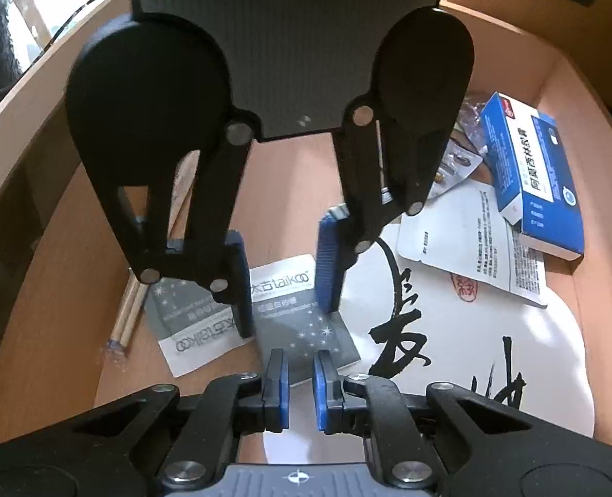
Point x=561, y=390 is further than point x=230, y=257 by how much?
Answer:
5.4 centimeters.
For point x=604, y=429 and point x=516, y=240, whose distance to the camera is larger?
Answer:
Point x=516, y=240.
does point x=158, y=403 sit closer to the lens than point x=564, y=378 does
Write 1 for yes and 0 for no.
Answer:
1
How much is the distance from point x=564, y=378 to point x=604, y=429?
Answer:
5.0 centimeters.
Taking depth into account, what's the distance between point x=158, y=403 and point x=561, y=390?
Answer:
23.9 centimeters.
